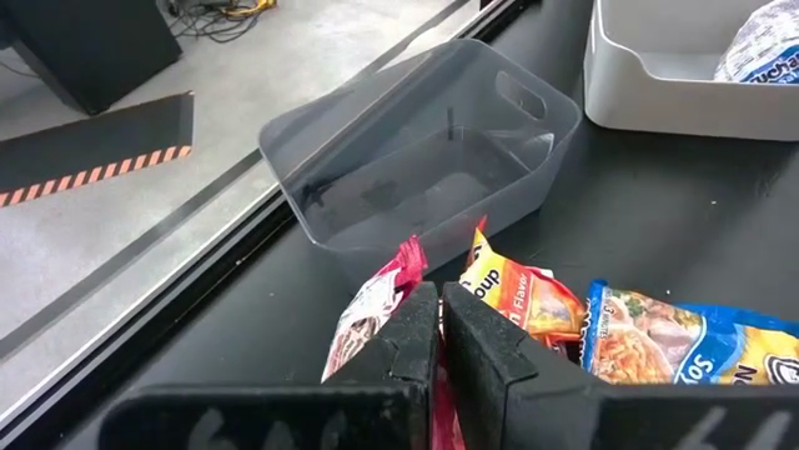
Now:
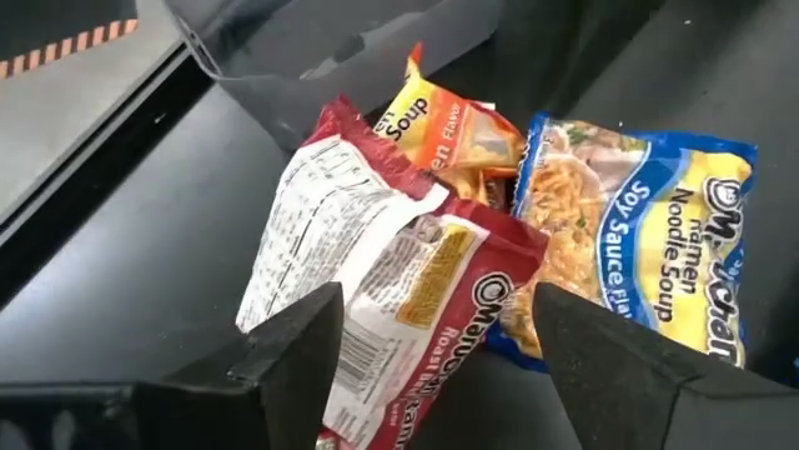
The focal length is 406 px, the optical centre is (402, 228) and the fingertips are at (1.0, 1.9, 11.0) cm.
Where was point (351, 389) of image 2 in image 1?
out of view
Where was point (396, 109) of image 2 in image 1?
[472, 278]
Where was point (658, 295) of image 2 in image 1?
out of view
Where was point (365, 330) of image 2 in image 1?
out of view
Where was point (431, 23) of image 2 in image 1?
[496, 201]
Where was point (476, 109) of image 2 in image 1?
[539, 278]
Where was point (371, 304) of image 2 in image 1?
out of view
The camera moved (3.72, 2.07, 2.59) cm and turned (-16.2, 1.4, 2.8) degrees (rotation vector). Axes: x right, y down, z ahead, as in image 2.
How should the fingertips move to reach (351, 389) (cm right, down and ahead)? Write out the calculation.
Same point in image 1: out of view, so can't triangulate
Depth by eye ≈ 15.8 cm
Right of the camera = (x - centre x) * depth / focal length = (351 - 402) * 15.8 / 406 = -2.0 cm
Down from the camera = (y - centre y) * depth / focal length = (389 - 228) * 15.8 / 406 = 6.3 cm
From the fingertips = (right, down, depth) - fingertips = (-2.0, 6.3, 15.8) - (1.0, 1.9, 11.0) = (-3.0, 4.4, 4.8) cm
Would the fingertips close on that exact spot? no
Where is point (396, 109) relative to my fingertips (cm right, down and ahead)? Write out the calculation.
Same point in image 1: (472, 278)
Lens distortion: small
With the camera's turn undone = (472, 278) rotated by (16.2, -1.4, -2.8) degrees = (462, 159)
Parallax in x = 462 - 396 = 66 px
Pixels from centre = 462 - 402 = 60 px
Depth = (focal length * move right - pixels from centre * move ahead) / parallax = (406 * 3.72 - 60 * 2.59) / 66 = (1510.32 - 155.4) / 66 = 1354.92 / 66 = 20.5 cm
Right of the camera = (x - centre x) * depth / focal length = (396 - 402) * 20.5 / 406 = -0.3 cm
Down from the camera = (y - centre y) * depth / focal length = (109 - 228) * 20.5 / 406 = -6.0 cm
From the fingertips = (right, down, depth) - fingertips = (-0.3, -6.0, 20.5) - (1.0, 1.9, 11.0) = (-1.3, -7.9, 9.5) cm
Would the fingertips close on that exact spot? no
